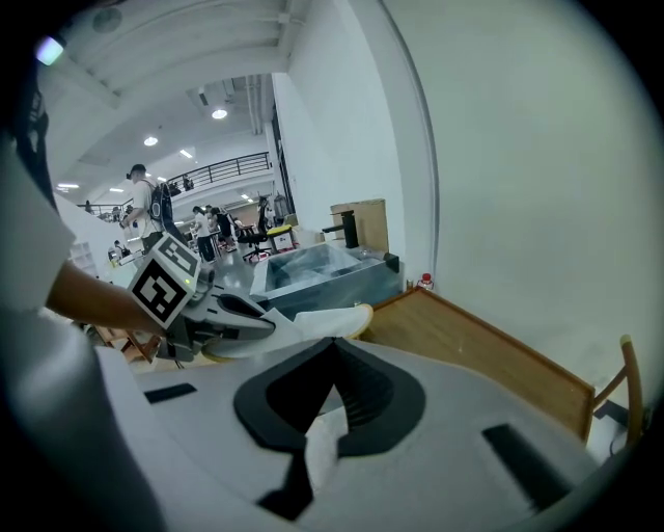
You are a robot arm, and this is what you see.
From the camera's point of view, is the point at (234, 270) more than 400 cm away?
no
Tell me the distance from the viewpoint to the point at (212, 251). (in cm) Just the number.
378.2
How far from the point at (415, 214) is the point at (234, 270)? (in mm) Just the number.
3029
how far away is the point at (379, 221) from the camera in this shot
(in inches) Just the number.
24.4
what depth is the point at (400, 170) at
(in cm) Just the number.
44.9
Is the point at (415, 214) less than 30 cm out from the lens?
no
